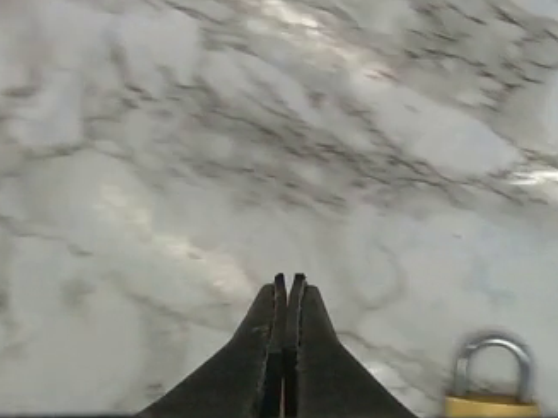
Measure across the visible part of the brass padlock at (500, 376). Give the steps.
True size ≈ 3.2 cm
Edges: (453, 376), (533, 376)
Size in pixels = 533 − 453 = 80 px
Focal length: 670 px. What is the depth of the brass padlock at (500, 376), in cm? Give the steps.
Depth = focal length × true size / size in pixels = 670 × 3.2 / 80 = 26.8 cm
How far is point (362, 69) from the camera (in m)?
0.28
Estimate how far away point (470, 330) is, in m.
0.28
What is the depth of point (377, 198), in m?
0.28
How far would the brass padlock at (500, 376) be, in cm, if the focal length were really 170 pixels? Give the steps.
Depth = focal length × true size / size in pixels = 170 × 3.2 / 80 = 6.8 cm
